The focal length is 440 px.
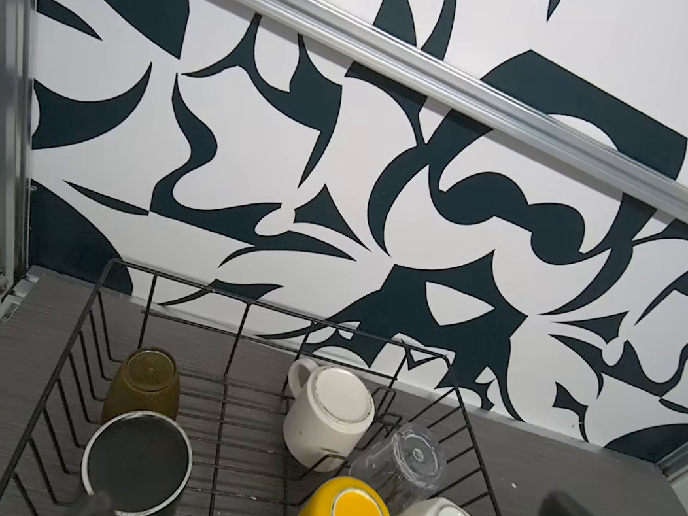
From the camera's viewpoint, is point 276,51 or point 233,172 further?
point 233,172

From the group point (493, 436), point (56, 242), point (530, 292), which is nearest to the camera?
point (56, 242)

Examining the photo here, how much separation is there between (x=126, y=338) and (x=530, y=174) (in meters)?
0.549

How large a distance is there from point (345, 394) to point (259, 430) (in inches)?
5.06

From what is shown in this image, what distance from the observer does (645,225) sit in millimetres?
623

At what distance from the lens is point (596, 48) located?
48.4 centimetres

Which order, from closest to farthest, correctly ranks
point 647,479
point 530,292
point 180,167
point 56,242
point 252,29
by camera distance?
point 252,29 < point 180,167 < point 56,242 < point 530,292 < point 647,479

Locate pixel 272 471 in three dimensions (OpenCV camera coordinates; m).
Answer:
(-0.084, 0.232, 0.495)

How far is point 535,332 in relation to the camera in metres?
0.716

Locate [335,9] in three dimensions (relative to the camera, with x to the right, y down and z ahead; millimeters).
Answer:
(-10, -226, 435)

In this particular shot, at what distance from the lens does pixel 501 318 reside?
69.6cm

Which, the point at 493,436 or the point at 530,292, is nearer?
the point at 530,292

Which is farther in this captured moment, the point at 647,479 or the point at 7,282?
the point at 647,479

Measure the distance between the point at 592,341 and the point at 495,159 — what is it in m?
0.373

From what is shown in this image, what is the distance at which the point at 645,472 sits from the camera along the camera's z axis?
84.7 cm

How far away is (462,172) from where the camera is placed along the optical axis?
1.840 feet

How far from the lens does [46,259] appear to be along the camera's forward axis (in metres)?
0.580

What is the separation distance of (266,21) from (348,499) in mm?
439

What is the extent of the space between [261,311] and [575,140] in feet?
1.486

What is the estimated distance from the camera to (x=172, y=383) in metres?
0.411

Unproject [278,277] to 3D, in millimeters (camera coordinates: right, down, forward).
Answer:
(-96, 27, 624)

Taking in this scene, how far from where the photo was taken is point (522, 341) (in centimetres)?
72.6

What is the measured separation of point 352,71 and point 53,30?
313 millimetres
